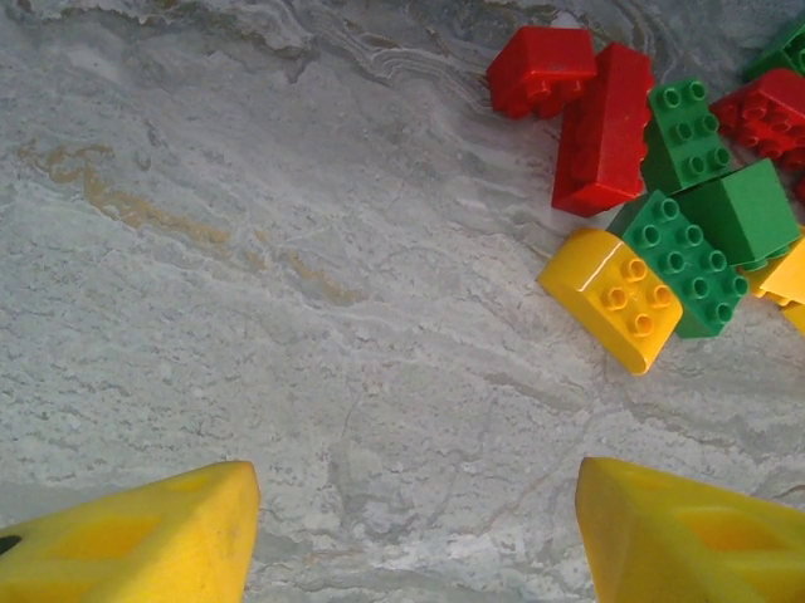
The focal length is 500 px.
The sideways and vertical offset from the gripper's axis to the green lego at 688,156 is 12 centimeters to the right and 4 centimeters up.
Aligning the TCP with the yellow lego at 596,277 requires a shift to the right.
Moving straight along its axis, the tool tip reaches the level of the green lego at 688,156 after 16 centimeters.
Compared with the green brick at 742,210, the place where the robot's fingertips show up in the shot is lower.
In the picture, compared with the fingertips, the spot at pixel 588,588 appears lower.
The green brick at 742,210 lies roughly 20 centimeters from the fingertips.
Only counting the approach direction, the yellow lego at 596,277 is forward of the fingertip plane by 12 centimeters.
